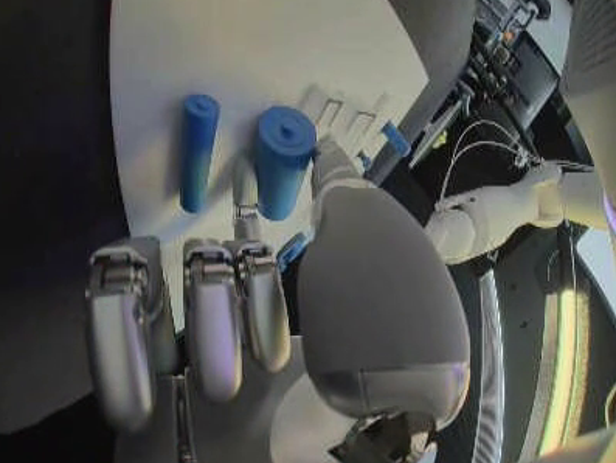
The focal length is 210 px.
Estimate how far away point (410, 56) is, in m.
0.18
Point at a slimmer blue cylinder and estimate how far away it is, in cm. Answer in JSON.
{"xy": [197, 153], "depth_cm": 7.9}
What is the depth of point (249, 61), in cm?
8.3
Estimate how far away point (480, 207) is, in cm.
32.8
